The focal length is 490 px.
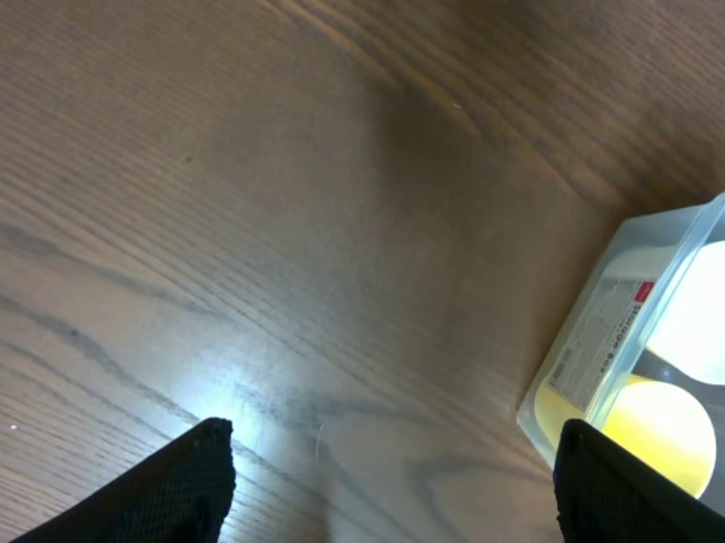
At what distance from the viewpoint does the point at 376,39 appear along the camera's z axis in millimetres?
307

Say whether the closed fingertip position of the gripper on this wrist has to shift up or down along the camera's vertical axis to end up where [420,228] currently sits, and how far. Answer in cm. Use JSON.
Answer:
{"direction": "up", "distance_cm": 6.2}

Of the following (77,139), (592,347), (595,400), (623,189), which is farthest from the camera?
(623,189)

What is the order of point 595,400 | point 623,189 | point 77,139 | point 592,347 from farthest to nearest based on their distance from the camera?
point 623,189 → point 77,139 → point 592,347 → point 595,400

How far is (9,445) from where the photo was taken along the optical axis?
31.1cm

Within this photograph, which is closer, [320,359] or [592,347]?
[592,347]

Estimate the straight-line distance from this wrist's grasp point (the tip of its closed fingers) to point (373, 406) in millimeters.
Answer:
235

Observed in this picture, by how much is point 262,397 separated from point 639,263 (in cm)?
24.3

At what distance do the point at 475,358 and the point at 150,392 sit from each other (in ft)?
0.687

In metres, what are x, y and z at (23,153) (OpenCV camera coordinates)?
(-0.201, -0.070, 0.299)

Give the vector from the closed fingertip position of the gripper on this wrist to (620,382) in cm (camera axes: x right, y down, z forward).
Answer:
(12.2, 2.1, 13.8)

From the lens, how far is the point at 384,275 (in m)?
0.318

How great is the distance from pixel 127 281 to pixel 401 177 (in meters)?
0.182

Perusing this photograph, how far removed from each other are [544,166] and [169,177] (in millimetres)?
239

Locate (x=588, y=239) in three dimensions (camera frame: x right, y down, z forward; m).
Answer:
(0.153, -0.022, 0.324)

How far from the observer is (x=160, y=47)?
0.983 ft

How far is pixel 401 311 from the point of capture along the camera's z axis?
12.59 inches

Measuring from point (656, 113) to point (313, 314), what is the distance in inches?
10.51

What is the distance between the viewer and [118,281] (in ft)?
1.010

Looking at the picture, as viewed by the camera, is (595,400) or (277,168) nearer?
(595,400)

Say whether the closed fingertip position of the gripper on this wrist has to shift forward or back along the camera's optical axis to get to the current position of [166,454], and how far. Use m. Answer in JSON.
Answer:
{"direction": "back", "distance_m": 0.018}

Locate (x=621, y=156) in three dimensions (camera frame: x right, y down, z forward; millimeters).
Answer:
(175, -78, 322)

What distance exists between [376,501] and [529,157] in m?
0.251

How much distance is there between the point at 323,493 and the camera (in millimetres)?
325

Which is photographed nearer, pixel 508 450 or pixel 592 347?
pixel 592 347

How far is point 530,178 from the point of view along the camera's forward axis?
1.046 feet

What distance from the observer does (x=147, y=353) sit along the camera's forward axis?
312mm
